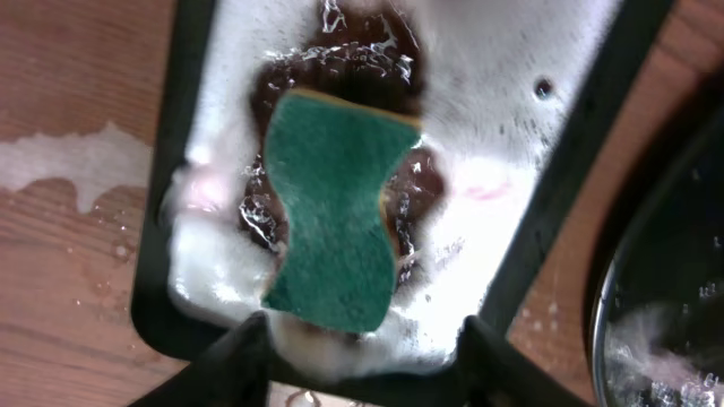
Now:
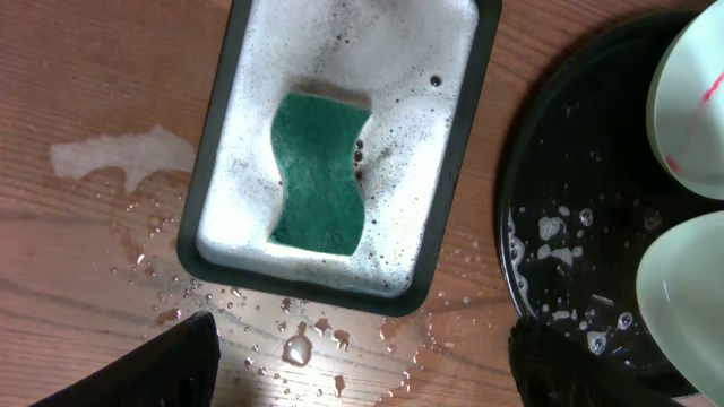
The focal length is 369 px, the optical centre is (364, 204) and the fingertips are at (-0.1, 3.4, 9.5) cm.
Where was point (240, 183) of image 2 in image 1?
[223, 217]
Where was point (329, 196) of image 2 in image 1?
[345, 256]
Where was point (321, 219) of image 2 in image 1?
[333, 289]
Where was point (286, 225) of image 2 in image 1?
[287, 285]
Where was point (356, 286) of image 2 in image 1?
[378, 363]
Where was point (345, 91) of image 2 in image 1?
[383, 89]
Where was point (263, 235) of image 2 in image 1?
[256, 288]
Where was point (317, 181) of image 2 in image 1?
[328, 237]
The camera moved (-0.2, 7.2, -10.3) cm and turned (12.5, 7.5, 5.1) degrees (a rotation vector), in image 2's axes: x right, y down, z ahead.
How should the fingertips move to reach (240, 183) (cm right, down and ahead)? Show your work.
Match in image 1: (223, 217)
Lens distortion: small
With the camera's turn undone = (223, 217) rotated by (-12.5, -7.5, -5.1) degrees = (163, 319)
Parallax in y = 319 - 183 = 136 px
Pixels from centre = 319 - 204 = 115 px
Depth = (focal length * move down - pixels from centre * move ahead) / parallax = (369 * 7.2 - 115 * (-10.3)) / 136 = (2656.8 - (-1184.5)) / 136 = 3841.3 / 136 = 28.2 cm
Right of the camera = (x - centre x) * depth / focal length = (240 - 364) * 28.2 / 369 = -9.5 cm
Down from the camera = (y - centre y) * depth / focal length = (183 - 204) * 28.2 / 369 = -1.6 cm
Offset = (right, down, depth) - fingertips = (-9.5, -1.6, 28.2) - (-0.1, 3.4, 9.5) = (-9.4, -5.0, 18.7) cm
Between the fingers? no
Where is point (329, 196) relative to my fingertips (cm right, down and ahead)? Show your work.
Match in image 1: (345, 256)
Lens distortion: small
With the camera's turn undone = (345, 256) rotated by (-12.5, -7.5, -5.1) degrees = (302, 348)
Parallax in y = 348 - 196 = 152 px
Pixels from centre = 348 - 204 = 144 px
Depth = (focal length * move down - pixels from centre * move ahead) / parallax = (369 * 7.2 - 144 * (-10.3)) / 152 = (2656.8 - (-1483.2)) / 152 = 4140 / 152 = 27.2 cm
Right of the camera = (x - centre x) * depth / focal length = (329 - 364) * 27.2 / 369 = -2.6 cm
Down from the camera = (y - centre y) * depth / focal length = (196 - 204) * 27.2 / 369 = -0.6 cm
Offset = (right, down, depth) - fingertips = (-2.6, -0.6, 27.2) - (-0.1, 3.4, 9.5) = (-2.5, -4.0, 17.7) cm
Between the fingers? no
